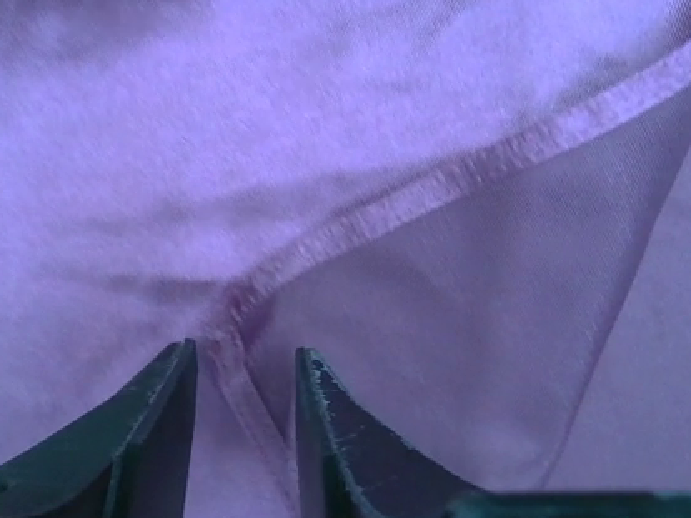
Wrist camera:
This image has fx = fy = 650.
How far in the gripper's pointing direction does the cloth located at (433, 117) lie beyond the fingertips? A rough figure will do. roughly 5cm
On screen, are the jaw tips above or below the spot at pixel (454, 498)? above
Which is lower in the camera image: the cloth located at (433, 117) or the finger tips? the finger tips
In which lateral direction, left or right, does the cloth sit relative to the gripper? right
